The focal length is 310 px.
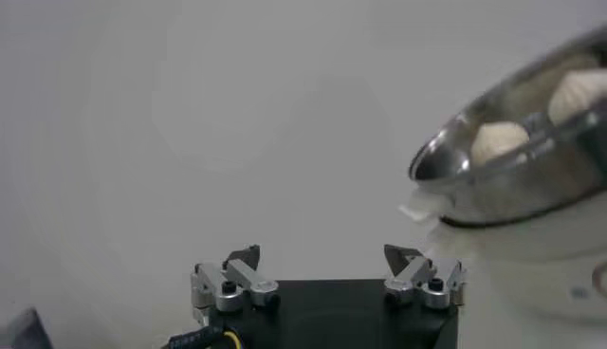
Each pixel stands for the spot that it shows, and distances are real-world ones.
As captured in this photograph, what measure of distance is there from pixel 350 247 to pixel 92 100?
664mm

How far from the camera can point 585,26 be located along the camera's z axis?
64.6cm

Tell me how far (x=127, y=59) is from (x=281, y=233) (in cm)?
51.2

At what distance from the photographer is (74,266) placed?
726 mm

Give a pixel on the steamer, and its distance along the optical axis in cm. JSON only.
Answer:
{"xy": [531, 161], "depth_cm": 28.3}

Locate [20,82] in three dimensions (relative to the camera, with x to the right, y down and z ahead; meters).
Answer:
(-0.624, -0.213, 0.683)

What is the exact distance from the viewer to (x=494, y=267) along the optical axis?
375 mm

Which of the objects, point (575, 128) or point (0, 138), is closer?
point (575, 128)

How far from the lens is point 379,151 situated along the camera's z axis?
0.696 metres

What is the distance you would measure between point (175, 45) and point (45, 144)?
36.9 cm

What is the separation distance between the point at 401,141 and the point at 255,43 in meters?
0.385

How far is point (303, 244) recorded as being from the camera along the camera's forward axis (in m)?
0.720

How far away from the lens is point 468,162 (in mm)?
491

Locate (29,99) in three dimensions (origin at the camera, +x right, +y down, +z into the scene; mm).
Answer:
(-606, -178, 686)

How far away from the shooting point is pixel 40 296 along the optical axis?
733mm

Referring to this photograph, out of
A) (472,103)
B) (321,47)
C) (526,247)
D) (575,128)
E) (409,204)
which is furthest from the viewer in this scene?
(321,47)

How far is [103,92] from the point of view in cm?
68.5
